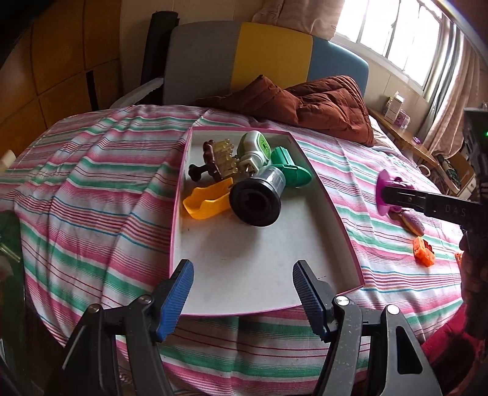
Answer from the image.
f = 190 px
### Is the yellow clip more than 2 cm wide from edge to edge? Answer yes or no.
yes

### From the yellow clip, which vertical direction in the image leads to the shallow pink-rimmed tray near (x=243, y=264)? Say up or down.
down

